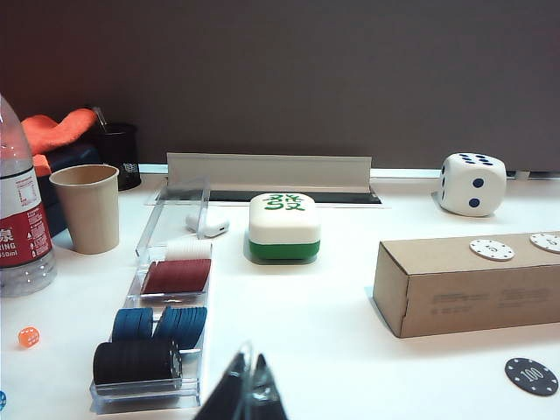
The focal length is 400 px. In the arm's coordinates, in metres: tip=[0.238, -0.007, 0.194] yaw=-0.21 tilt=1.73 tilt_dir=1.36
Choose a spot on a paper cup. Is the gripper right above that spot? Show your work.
Paper cup: at (85, 206)
Where the gripper would land: below the picture
Offset right in the picture ~ -0.227 m
Offset up in the picture ~ 0.355 m
Picture right, in the arm's axes = (cos(yaw), sin(yaw)) = (cos(-0.21), sin(-0.21)) = (0.978, -0.208)
Picture up, in the arm's axes = (-sin(yaw), cos(yaw)) = (0.208, 0.978)
Move = offset right * picture right + offset up * picture up = -0.227 * (0.978, -0.208) + 0.355 * (0.208, 0.978) = (-0.148, 0.394) m
Goal = tip + move = (0.238, -0.007) + (-0.148, 0.394) = (0.090, 0.387) m
Length of the move = sqrt((-0.148)**2 + 0.394**2) = 0.421 m
Lined up (within 0.02 m)? 0.421 >= 0.02, so no
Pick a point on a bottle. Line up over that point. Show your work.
Bottle: at (20, 220)
Where the gripper would land: below the picture
Offset right in the picture ~ -0.248 m
Offset up in the picture ~ 0.276 m
Picture right, in the arm's axes = (cos(yaw), sin(yaw)) = (cos(-0.21), sin(-0.21)) = (0.978, -0.208)
Picture up, in the arm's axes = (-sin(yaw), cos(yaw)) = (0.208, 0.978)
Move = offset right * picture right + offset up * picture up = -0.248 * (0.978, -0.208) + 0.276 * (0.208, 0.978) = (-0.185, 0.322) m
Goal = tip + move = (0.238, -0.007) + (-0.185, 0.322) = (0.053, 0.315) m
Length of the move = sqrt((-0.185)**2 + 0.322**2) = 0.371 m
Lined up before the move (within 0.02 m)? 0.371 >= 0.02, so no
